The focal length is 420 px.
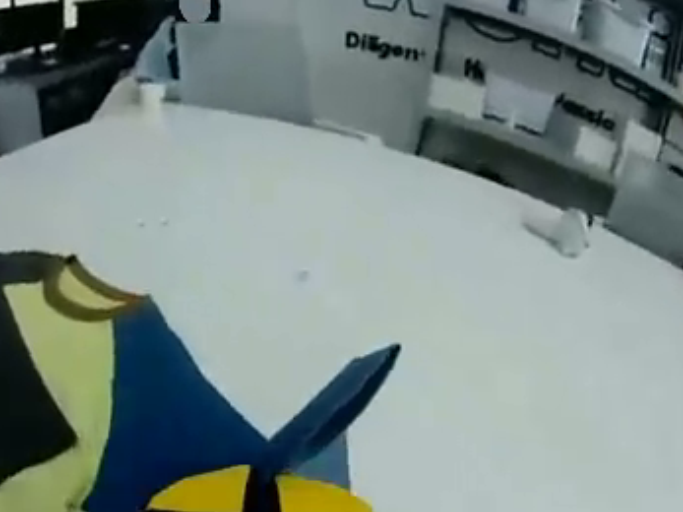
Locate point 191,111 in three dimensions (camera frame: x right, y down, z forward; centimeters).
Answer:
(-38.3, -39.4, 101.2)

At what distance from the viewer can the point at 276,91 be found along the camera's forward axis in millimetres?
1284

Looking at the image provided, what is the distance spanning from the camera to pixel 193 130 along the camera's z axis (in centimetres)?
86.5

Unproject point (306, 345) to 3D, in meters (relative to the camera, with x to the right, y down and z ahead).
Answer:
(-0.032, 0.084, 0.382)

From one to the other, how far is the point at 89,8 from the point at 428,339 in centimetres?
399.0

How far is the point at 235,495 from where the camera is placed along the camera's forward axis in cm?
8.4

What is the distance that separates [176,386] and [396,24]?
2.50 meters

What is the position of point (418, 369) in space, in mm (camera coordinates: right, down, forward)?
(76, 106, 385)

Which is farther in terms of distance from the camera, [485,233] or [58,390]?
[485,233]

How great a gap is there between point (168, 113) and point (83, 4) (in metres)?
3.18

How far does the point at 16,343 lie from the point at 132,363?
0.12m

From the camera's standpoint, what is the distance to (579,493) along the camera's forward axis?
0.944 feet

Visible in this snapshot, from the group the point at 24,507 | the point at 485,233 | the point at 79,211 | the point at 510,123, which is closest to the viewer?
the point at 24,507

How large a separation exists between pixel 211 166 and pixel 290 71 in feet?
2.52

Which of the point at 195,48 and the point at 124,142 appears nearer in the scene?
the point at 124,142

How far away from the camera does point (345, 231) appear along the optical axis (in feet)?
1.90

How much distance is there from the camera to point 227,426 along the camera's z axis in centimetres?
28.7

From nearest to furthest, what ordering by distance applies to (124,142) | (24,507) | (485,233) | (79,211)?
(24,507)
(79,211)
(485,233)
(124,142)

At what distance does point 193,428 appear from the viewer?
278 mm

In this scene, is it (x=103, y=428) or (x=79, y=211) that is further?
(x=79, y=211)

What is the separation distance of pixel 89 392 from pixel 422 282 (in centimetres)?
38.9

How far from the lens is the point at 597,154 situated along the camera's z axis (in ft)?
5.91

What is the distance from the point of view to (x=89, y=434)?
0.797 feet
